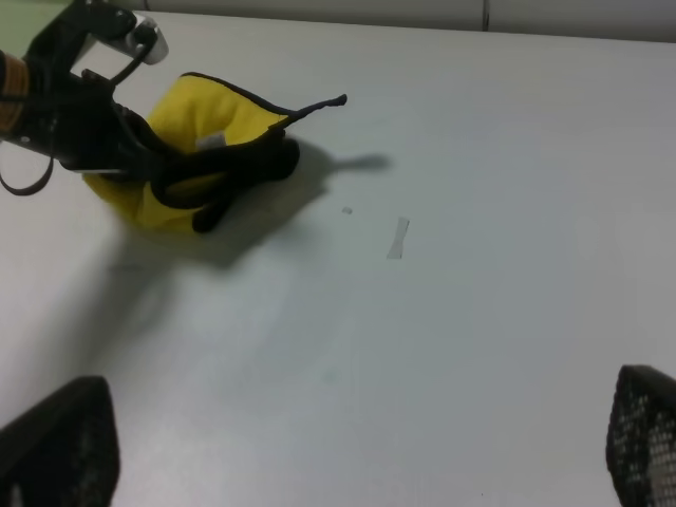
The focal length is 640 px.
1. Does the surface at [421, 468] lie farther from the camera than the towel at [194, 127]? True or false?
False
